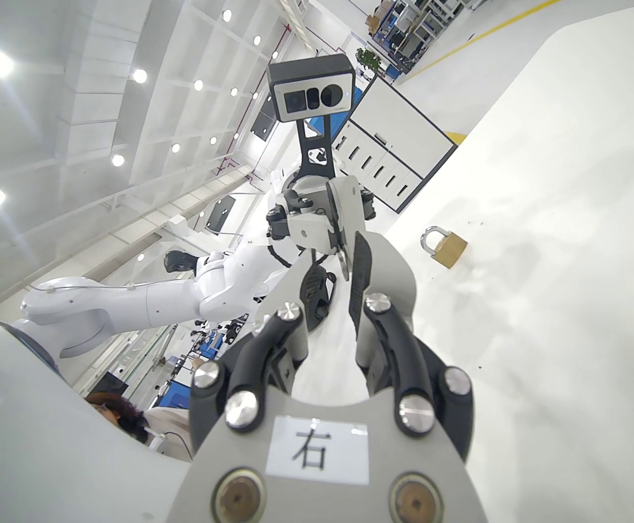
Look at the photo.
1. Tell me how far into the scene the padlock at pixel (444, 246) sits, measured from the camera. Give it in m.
roughly 0.32 m
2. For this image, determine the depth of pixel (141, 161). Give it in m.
roughly 4.08 m
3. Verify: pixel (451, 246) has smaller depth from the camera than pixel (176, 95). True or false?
true
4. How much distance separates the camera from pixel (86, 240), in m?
roughly 3.84 m
